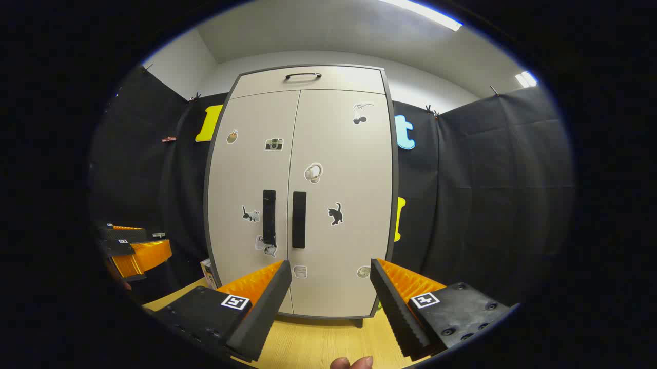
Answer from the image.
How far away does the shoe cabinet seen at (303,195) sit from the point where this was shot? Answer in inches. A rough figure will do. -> Roughly 13 inches.
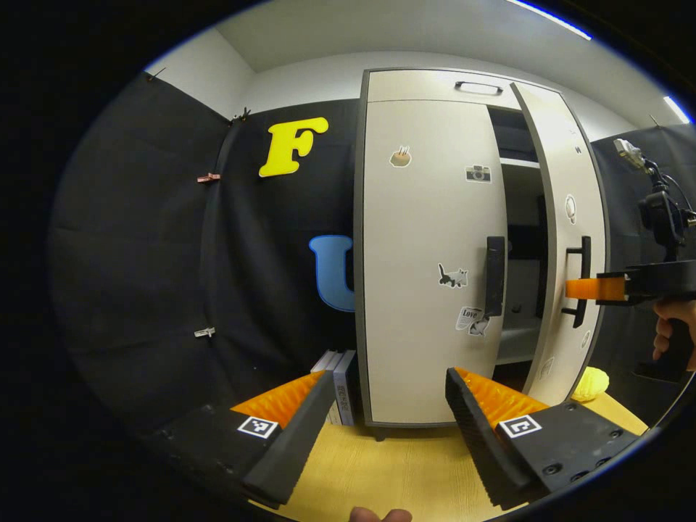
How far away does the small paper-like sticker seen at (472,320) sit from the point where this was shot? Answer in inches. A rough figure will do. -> Roughly 14 inches.
